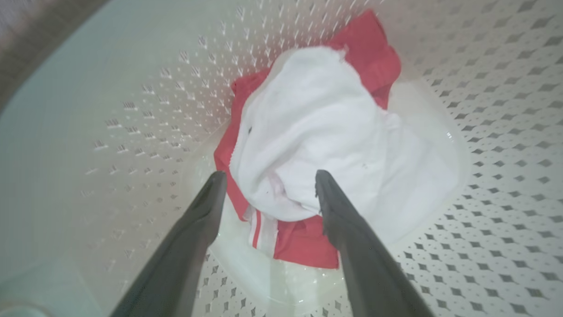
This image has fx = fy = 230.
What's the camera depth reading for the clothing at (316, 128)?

13.3 centimetres

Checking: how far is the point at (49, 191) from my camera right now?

8.8 centimetres

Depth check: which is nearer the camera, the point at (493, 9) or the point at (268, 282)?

The point at (493, 9)

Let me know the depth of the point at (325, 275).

20.8 centimetres

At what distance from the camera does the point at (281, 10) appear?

11.0 centimetres

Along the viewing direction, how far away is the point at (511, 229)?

15.4 centimetres

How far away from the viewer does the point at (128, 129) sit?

10.6 centimetres

